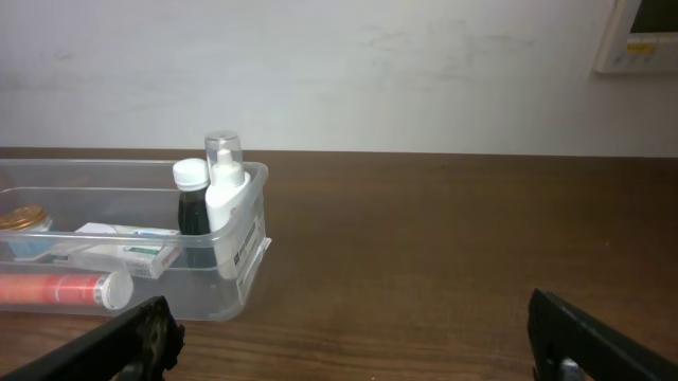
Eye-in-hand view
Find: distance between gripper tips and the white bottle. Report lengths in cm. 24
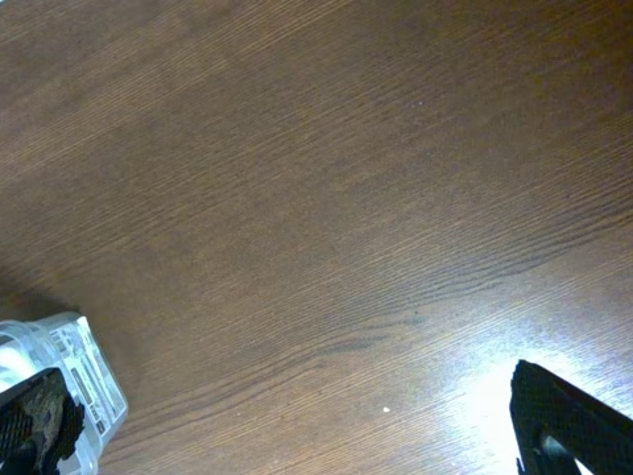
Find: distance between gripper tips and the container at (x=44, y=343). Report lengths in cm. 28
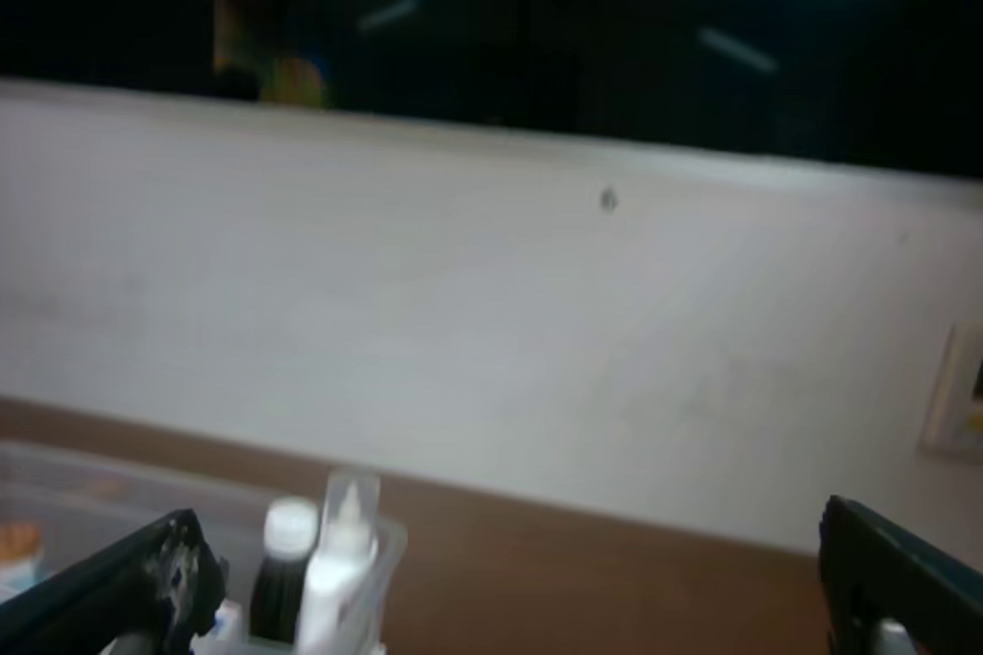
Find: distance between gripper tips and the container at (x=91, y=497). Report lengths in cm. 45
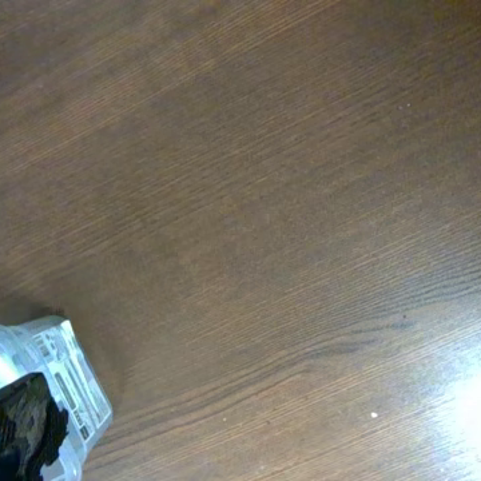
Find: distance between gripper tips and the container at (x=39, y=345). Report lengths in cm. 29
